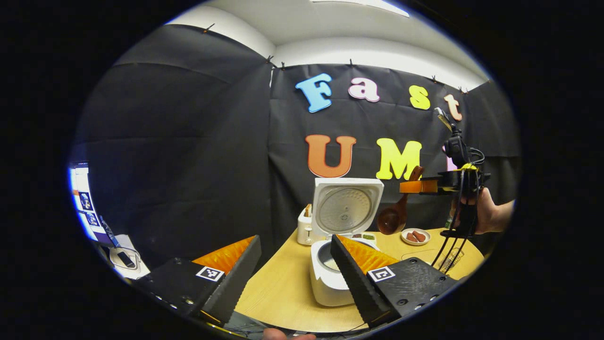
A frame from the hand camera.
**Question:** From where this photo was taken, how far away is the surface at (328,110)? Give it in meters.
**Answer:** Approximately 0.882m.

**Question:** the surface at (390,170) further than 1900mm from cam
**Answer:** No.

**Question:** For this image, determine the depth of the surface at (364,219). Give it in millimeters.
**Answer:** Approximately 457mm.

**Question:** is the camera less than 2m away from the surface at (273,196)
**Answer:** Yes.

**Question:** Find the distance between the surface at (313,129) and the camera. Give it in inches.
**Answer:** Approximately 35.9in.

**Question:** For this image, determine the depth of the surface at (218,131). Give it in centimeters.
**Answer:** Approximately 62.0cm.

